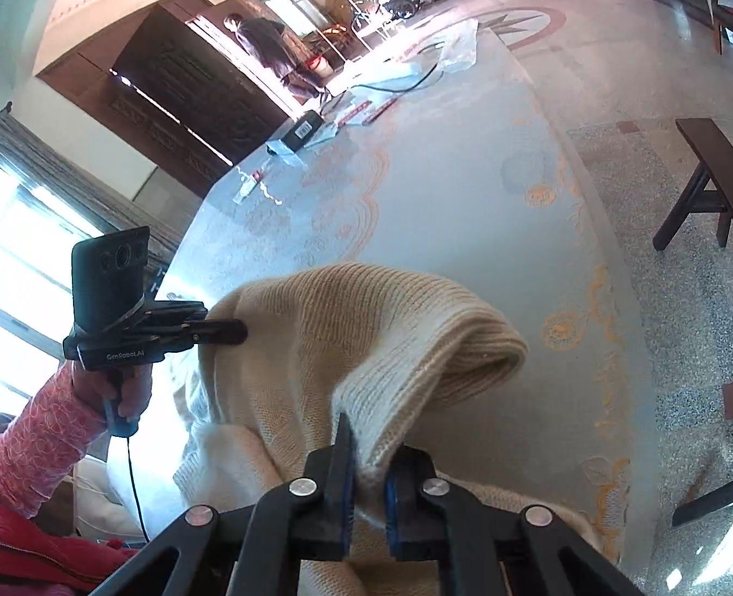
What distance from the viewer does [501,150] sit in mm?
353

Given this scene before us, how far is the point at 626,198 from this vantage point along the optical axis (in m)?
0.229

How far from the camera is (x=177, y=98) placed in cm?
269.4

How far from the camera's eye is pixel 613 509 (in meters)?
0.134

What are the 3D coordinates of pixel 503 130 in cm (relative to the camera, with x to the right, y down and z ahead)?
(17.5, -22.0, 36.9)

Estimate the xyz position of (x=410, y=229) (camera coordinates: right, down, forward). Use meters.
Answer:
(0.049, -0.078, 0.374)

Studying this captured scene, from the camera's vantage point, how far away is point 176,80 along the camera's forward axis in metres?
2.507

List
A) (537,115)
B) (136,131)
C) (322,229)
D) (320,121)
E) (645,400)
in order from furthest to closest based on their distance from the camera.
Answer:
(136,131) → (320,121) → (322,229) → (537,115) → (645,400)

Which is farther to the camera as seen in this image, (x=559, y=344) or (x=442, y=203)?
(x=442, y=203)

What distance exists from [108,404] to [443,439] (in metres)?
0.311

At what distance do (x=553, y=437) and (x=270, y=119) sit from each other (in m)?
3.687

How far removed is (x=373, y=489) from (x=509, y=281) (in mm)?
225

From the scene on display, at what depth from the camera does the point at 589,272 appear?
0.226m

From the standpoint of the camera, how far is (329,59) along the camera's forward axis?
4775 mm

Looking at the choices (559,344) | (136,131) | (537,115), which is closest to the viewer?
(559,344)

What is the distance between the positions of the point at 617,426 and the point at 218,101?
3.824 m

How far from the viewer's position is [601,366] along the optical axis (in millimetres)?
188

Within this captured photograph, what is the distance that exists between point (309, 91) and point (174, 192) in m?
2.939

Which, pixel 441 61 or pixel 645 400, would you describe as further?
pixel 441 61

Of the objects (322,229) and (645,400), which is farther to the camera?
(322,229)

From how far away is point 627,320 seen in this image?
0.190m

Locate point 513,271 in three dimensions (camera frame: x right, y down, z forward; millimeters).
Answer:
(126, -25, 270)

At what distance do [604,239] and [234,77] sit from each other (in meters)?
3.558
